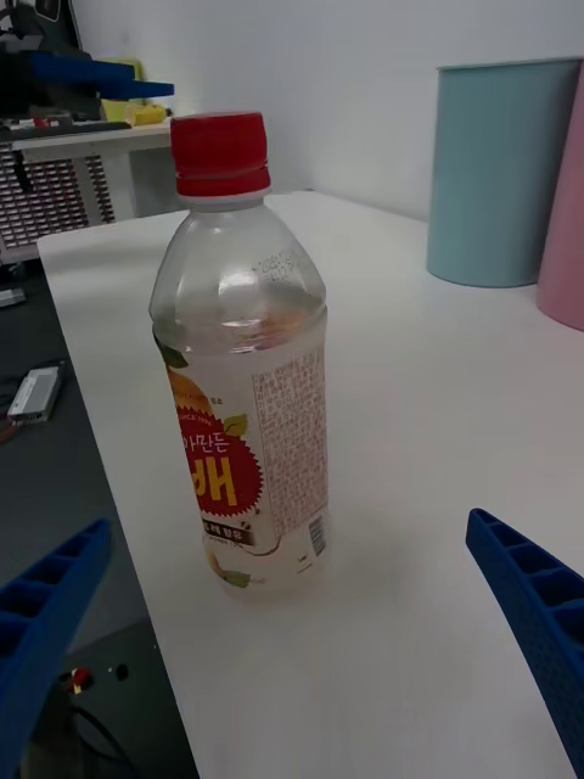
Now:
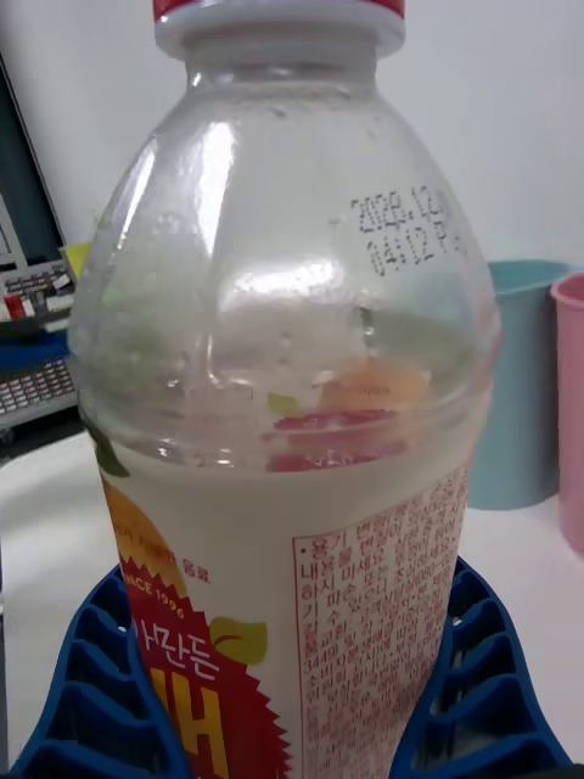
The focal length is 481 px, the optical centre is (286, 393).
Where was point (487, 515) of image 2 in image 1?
[476, 289]
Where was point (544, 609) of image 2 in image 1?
[506, 336]
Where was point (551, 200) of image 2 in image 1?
out of view
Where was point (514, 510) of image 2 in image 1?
[499, 288]
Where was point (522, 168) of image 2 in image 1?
out of view
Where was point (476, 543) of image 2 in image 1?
[462, 302]
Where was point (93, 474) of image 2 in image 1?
[126, 246]
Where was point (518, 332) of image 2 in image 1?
[541, 105]
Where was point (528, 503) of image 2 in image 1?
[513, 283]
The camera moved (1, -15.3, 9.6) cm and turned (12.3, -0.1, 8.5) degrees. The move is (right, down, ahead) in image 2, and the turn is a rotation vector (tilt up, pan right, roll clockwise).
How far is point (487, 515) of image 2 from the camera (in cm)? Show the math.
In image 1: (476, 289)
Lens distortion: small
With the camera's turn undone = (476, 289) rotated by (-12.3, 0.1, -8.5) degrees = (462, 367)
Parallax in y = 367 − 515 = -148 px
Pixels from centre = 367 − 393 = -26 px
Depth = (focal length × move down − pixels from centre × move ahead) / parallax = (481 × (-15.3) − (-26) × 9.6) / (-148) = (-7359.3 − (-249.6)) / (-148) = -7109.7 / (-148) = 48.0 cm
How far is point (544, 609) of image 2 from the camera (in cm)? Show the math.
In image 1: (506, 336)
Lens distortion: small
With the camera's turn undone = (506, 336) rotated by (-12.3, 0.1, -8.5) degrees = (502, 408)
Parallax in y = 408 − 609 = -201 px
Pixels from centre = 408 − 393 = 15 px
Depth = (focal length × move down − pixels from centre × move ahead) / parallax = (481 × (-15.3) − 15 × 9.6) / (-201) = (-7359.3 − 144) / (-201) = -7503.3 / (-201) = 37.3 cm
